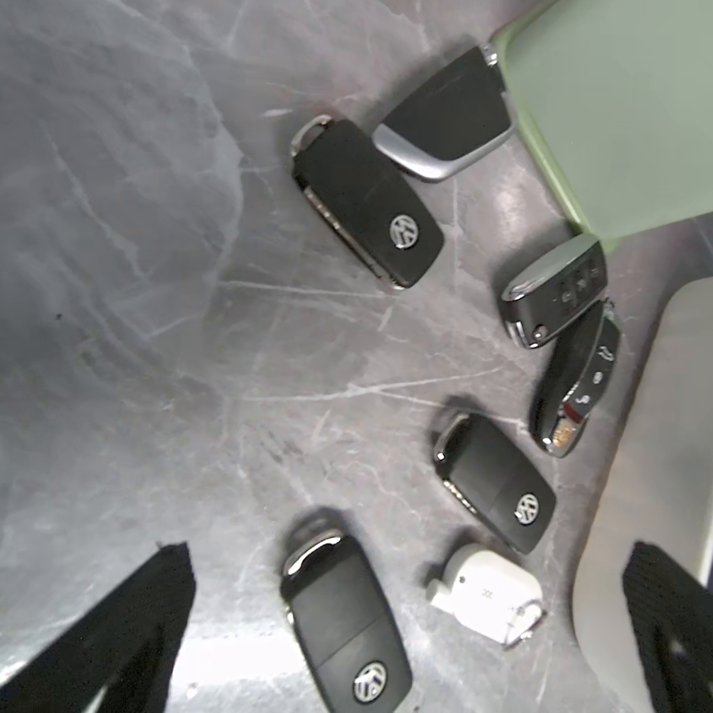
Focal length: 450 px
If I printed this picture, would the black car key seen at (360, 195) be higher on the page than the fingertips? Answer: Yes.
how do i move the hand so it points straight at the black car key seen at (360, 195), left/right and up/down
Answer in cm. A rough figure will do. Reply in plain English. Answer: Move 2 centimeters left and 5 centimeters up.
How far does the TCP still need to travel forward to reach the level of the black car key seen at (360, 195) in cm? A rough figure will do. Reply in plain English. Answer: Approximately 11 centimeters.
